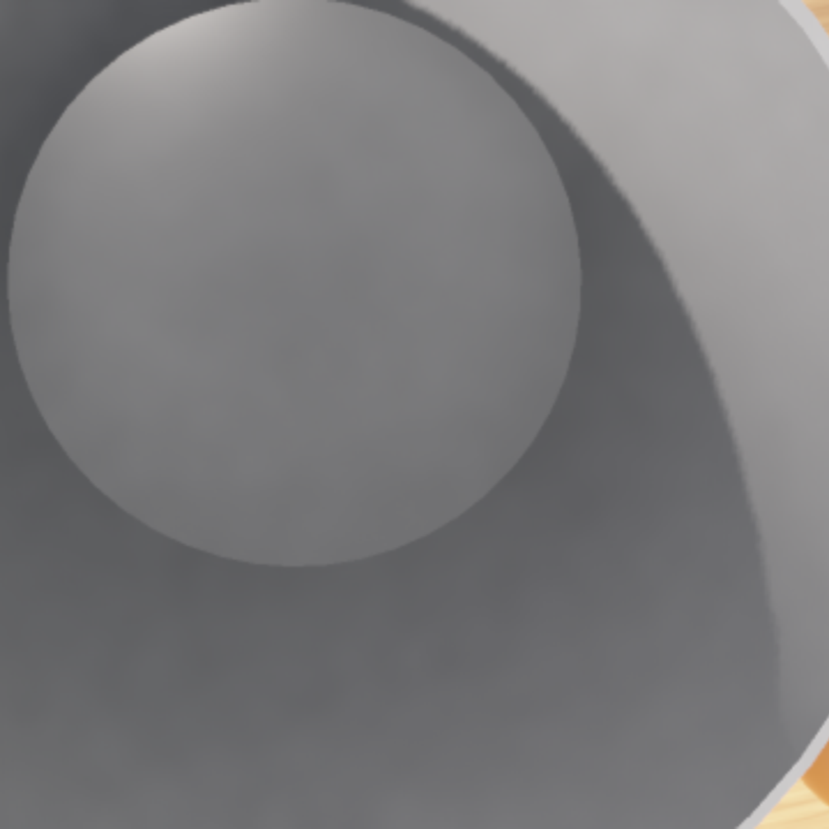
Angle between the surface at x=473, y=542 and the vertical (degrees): 9 deg
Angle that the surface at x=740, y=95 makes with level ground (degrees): 86 deg
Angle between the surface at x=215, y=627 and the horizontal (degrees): 81 deg
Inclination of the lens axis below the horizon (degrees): 74 deg
